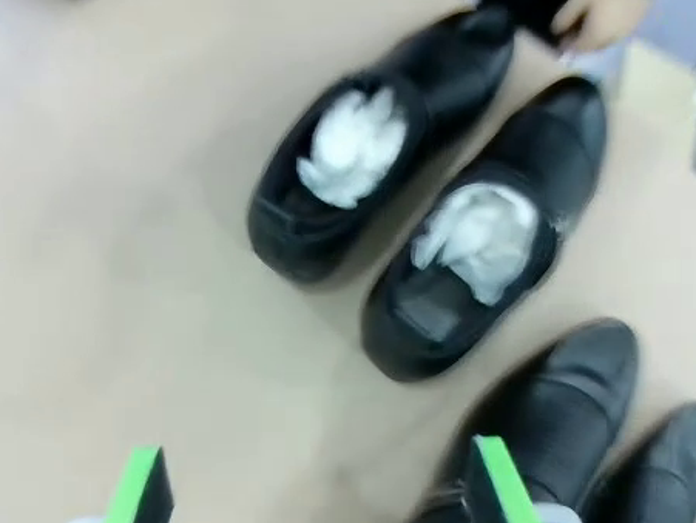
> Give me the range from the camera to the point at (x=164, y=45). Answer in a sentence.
Its depth is about 44.1 cm.
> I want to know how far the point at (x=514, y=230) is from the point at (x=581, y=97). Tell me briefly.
14.4 cm
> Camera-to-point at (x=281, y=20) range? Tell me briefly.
Close to 44.4 cm.
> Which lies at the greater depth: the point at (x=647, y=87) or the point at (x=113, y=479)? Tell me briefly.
The point at (x=647, y=87).
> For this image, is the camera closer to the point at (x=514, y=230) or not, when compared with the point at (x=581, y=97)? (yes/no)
Yes.
